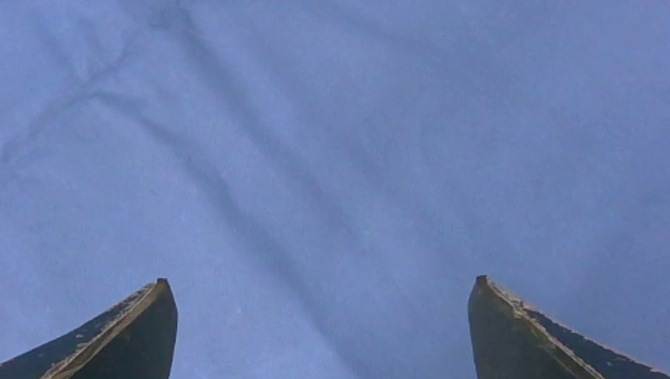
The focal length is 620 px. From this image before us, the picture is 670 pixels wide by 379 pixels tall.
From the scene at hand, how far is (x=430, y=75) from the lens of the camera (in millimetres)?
270

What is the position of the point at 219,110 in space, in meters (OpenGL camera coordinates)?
(-0.050, 0.034, -0.273)

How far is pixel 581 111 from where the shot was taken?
263 mm

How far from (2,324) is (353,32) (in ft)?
0.651

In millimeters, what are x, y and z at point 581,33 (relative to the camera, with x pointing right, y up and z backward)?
(104, 65, -268)

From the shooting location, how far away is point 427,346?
25.3 cm

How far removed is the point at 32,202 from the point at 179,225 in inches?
2.65

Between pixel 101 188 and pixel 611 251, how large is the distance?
0.712ft

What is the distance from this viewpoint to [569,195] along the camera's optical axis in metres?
0.258

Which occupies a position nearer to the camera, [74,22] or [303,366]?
[303,366]

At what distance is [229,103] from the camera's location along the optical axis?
0.273 metres

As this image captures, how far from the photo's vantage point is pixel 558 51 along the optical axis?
10.54 inches

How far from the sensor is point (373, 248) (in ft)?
0.853

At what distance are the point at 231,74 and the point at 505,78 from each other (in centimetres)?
11.8

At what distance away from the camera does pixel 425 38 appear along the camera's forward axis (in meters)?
0.272

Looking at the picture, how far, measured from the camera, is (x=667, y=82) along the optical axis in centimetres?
26.3

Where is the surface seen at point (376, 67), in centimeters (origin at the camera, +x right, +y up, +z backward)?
(1.8, 5.2, -27.2)

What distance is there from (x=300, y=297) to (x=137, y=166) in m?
0.091

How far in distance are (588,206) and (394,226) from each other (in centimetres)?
8.0
